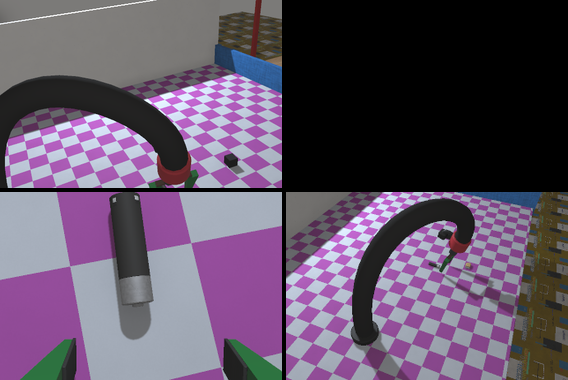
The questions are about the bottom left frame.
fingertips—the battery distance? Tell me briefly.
Around 0.045 m to the battery.
